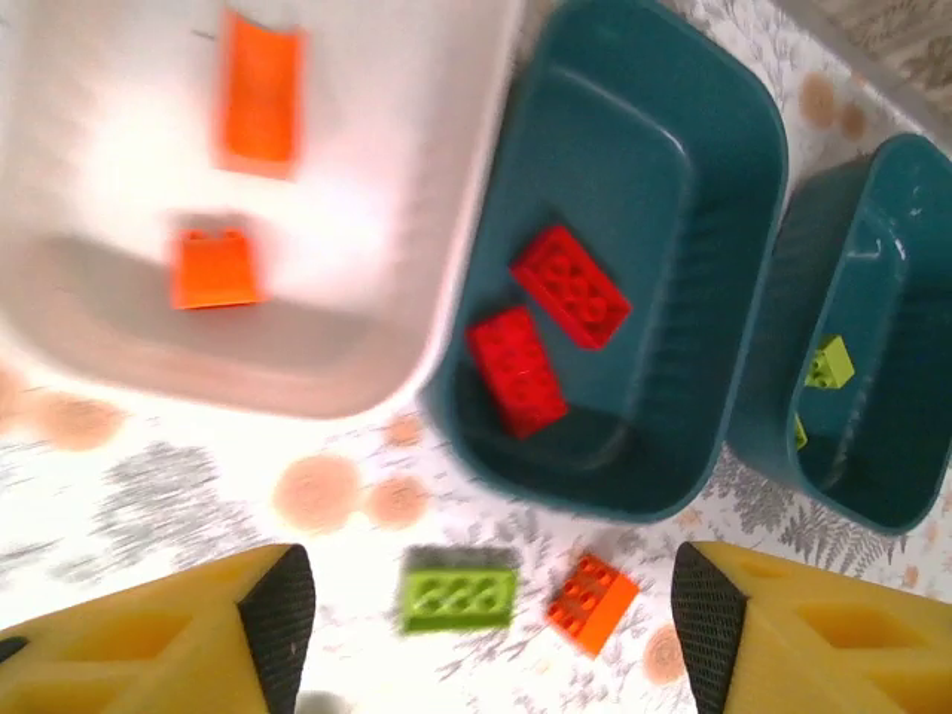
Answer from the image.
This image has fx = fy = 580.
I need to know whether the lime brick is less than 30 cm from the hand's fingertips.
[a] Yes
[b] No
a

